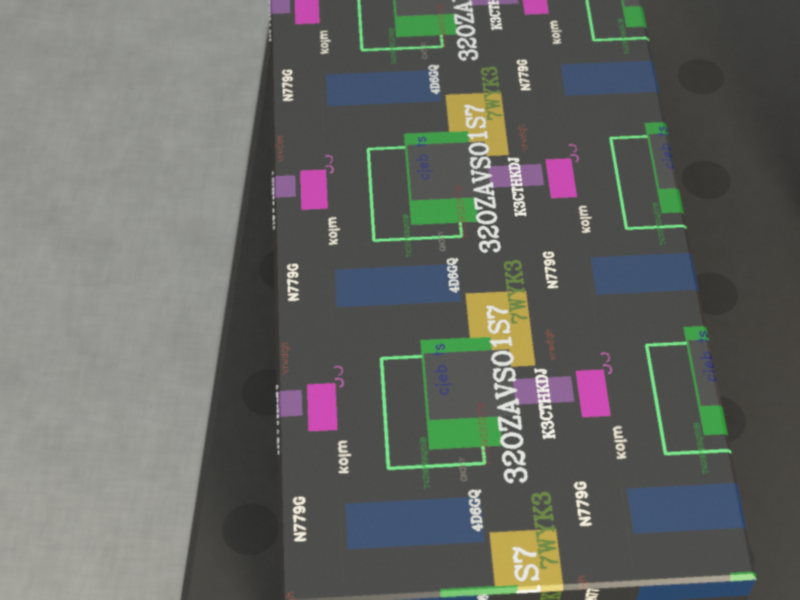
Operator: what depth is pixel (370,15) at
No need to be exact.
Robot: About 363 mm
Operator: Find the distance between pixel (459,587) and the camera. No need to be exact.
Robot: About 285 mm
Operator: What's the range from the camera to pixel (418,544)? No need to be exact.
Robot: About 290 mm
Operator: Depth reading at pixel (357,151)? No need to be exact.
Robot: About 341 mm
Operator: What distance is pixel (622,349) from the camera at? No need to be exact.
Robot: About 313 mm
